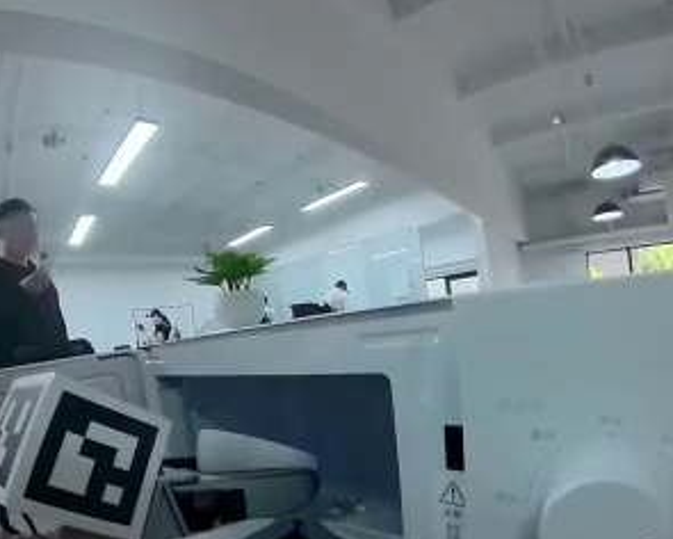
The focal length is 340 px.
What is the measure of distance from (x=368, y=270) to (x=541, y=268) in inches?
122.70

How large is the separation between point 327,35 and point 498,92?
2.773 meters

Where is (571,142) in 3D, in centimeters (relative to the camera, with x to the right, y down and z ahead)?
(360.3, -209.7, 494.0)

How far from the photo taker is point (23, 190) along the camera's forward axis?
3.738 m

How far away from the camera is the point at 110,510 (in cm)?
11.0

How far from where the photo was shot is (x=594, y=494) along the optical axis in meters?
0.072

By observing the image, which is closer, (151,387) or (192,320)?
(151,387)

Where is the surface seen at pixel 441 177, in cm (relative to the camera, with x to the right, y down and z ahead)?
(96.9, -87.5, 324.0)

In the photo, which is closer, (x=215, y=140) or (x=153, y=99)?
(x=153, y=99)

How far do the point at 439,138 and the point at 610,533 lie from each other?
3.674m

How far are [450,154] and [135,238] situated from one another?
195.14 inches

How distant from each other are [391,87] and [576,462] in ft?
10.132

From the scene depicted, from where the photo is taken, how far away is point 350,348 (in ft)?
0.587

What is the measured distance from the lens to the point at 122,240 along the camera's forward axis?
17.227 feet

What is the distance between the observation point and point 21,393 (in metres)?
0.123

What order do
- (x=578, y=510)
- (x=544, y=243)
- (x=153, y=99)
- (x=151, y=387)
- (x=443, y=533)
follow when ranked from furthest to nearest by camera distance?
(x=544, y=243), (x=153, y=99), (x=151, y=387), (x=443, y=533), (x=578, y=510)

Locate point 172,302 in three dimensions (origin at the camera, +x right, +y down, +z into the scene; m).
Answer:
(-2.840, 0.491, 5.600)

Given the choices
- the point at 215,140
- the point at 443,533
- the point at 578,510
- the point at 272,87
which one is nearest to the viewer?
the point at 578,510

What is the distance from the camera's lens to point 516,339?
102 millimetres

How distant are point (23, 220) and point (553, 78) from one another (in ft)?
16.476

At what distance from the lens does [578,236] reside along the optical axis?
5.563 metres

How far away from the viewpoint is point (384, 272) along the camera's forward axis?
5.577 metres

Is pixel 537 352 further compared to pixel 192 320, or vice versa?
pixel 192 320
